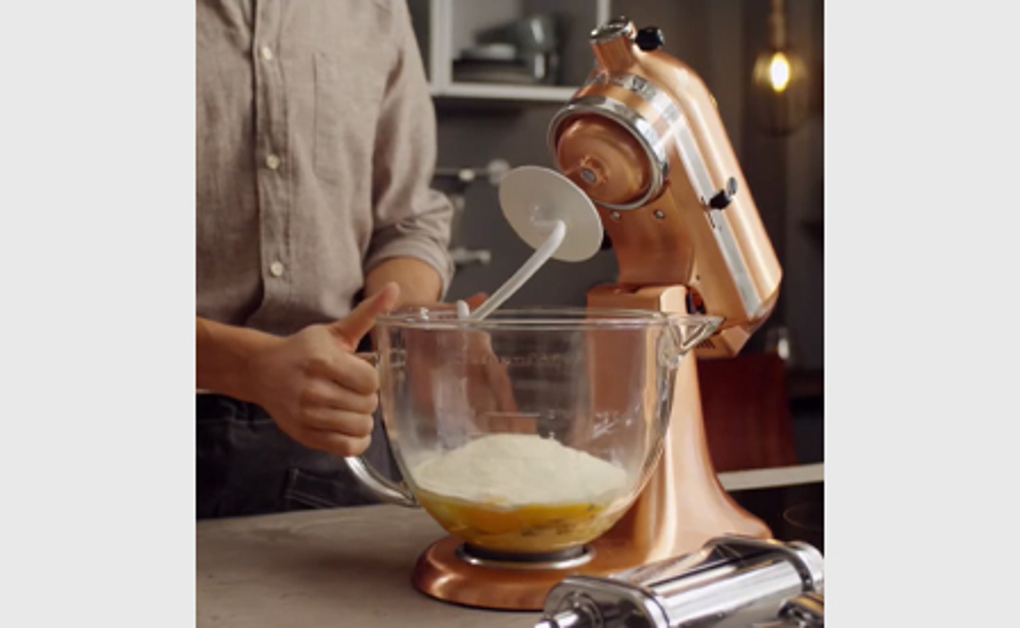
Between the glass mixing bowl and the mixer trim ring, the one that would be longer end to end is the glass mixing bowl.
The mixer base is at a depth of 1.20 m.
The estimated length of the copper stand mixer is 0.42 m.
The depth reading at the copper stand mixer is 1.35 m.
